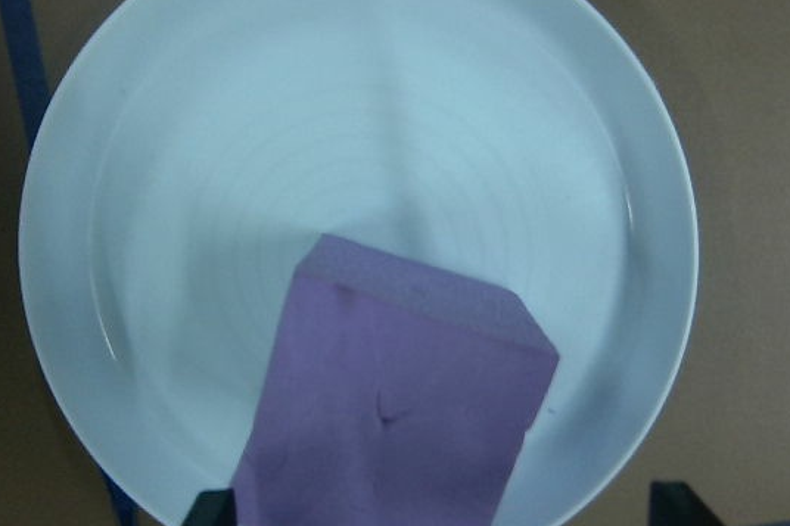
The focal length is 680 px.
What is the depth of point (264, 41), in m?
0.201
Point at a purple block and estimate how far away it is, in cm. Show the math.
Position in the image: (392, 433)
Opposite edges: (267, 373), (517, 455)
Size in the image = sqrt((517 - 267)^2 + (455 - 373)^2) = 263 px
Actual size: about 6.0 cm
Distance = focal length * actual size / size in the image = 680 * 6.0 / 263 = 15.5 cm
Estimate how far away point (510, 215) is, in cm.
20.8
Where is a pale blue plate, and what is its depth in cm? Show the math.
Position in the image: (357, 78)
Opposite edges: (25, 191), (695, 267)
Size in the image = sqrt((695 - 25)^2 + (267 - 191)^2) = 674 px
Actual size: about 19.8 cm
Distance = focal length * actual size / size in the image = 680 * 19.8 / 674 = 20.0 cm
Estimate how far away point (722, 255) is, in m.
0.214
